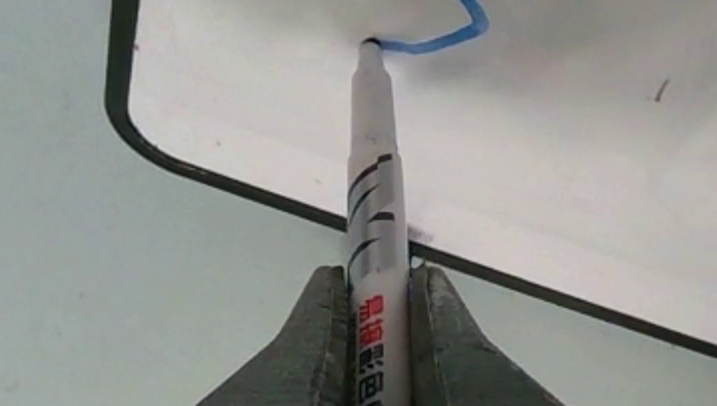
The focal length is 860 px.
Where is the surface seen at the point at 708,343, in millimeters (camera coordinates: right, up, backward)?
(99, -39, -239)

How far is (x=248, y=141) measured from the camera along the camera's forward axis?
21.1cm

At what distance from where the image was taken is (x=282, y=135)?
0.206m

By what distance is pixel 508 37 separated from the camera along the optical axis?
165mm

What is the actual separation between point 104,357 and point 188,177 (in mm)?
63

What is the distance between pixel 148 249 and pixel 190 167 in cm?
3.6

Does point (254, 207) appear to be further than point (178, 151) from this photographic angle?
Yes

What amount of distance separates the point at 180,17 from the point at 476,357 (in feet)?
0.366

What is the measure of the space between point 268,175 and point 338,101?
0.124 ft

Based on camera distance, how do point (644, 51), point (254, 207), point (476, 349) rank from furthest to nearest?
point (254, 207)
point (644, 51)
point (476, 349)

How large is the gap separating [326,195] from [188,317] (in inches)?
2.43

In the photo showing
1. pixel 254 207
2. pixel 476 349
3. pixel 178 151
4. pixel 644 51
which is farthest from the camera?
pixel 254 207

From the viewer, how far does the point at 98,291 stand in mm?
250

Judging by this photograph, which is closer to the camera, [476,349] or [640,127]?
[476,349]

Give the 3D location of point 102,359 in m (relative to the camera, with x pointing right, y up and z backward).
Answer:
(-0.074, -0.045, -0.253)

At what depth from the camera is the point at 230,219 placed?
249mm

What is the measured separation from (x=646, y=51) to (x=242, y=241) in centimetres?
13.2

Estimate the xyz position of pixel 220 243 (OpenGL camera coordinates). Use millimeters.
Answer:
(-40, -11, -250)

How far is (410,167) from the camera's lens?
0.675 feet

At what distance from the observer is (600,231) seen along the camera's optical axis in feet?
0.682

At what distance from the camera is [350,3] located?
0.548 feet

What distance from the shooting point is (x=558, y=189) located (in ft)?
0.654
